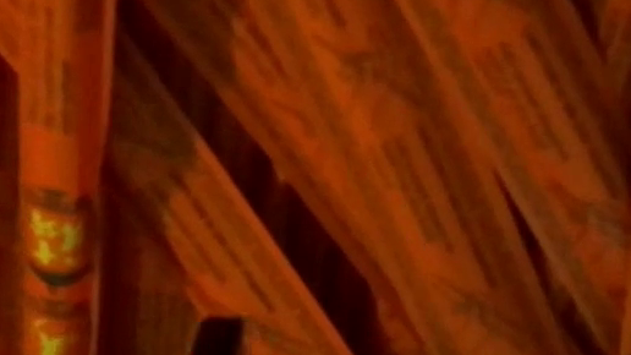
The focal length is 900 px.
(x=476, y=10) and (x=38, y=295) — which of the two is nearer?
(x=476, y=10)

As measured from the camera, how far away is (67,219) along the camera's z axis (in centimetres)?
17.5

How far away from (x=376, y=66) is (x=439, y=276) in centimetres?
4.3

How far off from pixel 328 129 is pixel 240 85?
19mm

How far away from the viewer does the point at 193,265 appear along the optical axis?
185mm

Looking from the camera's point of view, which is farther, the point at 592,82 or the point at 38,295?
the point at 38,295

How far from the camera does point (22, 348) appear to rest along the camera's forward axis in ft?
0.656

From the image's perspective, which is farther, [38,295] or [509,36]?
[38,295]

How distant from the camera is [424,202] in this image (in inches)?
6.84

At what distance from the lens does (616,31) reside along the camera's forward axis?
159 mm

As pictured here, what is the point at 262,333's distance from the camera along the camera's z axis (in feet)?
0.625

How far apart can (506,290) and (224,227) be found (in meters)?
0.058

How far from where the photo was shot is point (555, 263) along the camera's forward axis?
0.577 ft

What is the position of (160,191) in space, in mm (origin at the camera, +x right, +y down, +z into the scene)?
(-31, 3, 178)

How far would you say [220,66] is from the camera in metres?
0.171

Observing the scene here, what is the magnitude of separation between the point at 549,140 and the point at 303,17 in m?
0.050

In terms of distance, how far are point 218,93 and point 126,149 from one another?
0.069 ft

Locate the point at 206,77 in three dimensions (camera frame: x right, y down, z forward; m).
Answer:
(-0.021, -0.019, 0.175)

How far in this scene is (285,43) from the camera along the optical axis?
16.5 centimetres

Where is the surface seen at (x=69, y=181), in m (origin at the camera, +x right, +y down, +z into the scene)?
(-0.047, 0.001, 0.170)

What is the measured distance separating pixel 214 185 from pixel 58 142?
3.1 cm
